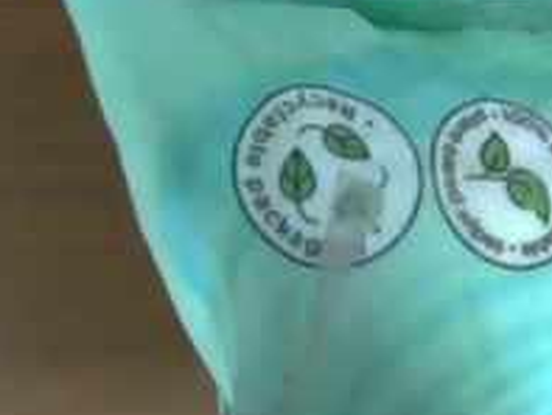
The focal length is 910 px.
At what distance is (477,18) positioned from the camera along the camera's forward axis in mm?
119

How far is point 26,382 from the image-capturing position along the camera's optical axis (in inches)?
5.76

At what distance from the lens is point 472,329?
79mm

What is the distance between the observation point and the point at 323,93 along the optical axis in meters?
0.088

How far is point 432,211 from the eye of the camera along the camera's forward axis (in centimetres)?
8.2

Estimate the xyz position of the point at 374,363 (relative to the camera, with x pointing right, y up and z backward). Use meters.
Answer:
(0.009, -0.013, -0.077)

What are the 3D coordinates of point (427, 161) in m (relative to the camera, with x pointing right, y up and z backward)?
(0.014, 0.004, -0.084)

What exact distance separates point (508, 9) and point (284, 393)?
6.8 centimetres

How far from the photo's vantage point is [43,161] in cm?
13.6

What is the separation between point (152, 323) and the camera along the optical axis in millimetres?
145

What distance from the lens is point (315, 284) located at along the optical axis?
0.263 ft

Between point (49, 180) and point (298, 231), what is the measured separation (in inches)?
2.58

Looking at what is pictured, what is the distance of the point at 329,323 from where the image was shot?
79 millimetres

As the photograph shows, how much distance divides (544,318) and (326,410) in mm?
23

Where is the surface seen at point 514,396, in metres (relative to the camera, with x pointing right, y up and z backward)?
(0.021, -0.017, -0.079)
